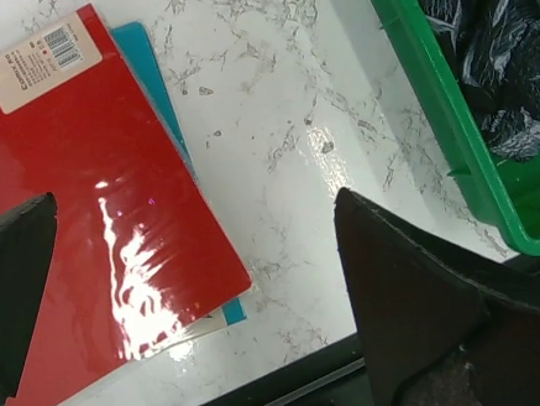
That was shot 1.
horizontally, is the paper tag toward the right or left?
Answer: left
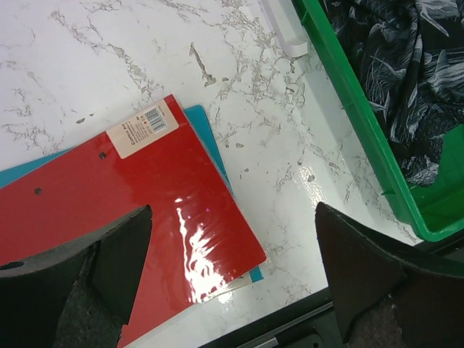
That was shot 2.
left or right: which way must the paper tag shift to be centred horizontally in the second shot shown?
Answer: right
